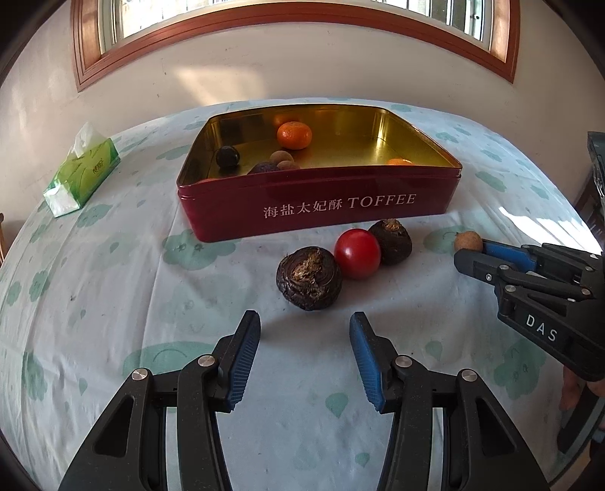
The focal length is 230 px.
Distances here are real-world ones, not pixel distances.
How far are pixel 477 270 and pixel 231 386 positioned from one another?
16.0 cm

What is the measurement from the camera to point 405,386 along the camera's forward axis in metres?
0.06

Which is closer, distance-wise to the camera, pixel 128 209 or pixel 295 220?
pixel 295 220

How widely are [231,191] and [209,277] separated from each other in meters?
0.06

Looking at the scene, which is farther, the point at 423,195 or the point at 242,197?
the point at 423,195

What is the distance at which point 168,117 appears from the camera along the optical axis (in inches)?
16.65

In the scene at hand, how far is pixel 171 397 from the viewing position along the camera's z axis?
6.1cm

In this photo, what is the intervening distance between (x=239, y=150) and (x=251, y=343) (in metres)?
0.25

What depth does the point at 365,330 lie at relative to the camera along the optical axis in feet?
0.32

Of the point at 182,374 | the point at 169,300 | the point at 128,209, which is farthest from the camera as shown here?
the point at 128,209

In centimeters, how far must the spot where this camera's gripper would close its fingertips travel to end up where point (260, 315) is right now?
2.5

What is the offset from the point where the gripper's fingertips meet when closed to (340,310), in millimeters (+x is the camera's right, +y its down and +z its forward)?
(22, -2, 4)

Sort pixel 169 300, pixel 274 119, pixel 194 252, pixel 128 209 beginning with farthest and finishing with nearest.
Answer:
pixel 274 119 → pixel 128 209 → pixel 194 252 → pixel 169 300

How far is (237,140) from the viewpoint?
0.27 m

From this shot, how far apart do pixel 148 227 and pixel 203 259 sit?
3.21 inches

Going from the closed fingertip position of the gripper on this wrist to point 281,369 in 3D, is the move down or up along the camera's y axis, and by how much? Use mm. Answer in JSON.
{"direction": "down", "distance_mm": 25}

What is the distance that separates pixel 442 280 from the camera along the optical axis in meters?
0.15

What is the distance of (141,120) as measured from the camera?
1.694ft

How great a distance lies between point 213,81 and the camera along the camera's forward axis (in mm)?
480

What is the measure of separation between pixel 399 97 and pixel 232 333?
2.454 feet

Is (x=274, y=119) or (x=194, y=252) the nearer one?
(x=194, y=252)

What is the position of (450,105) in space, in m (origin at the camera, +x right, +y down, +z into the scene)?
(0.493, -0.503, 0.540)

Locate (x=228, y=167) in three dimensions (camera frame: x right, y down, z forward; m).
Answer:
(-0.085, -0.099, 0.239)

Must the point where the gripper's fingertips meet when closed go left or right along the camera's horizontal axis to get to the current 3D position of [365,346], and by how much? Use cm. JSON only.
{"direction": "right", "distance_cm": 2.6}

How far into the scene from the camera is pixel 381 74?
19.32 inches

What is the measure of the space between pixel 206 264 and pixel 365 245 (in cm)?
10.9

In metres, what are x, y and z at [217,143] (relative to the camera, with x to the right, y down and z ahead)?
(-0.112, -0.145, 0.261)
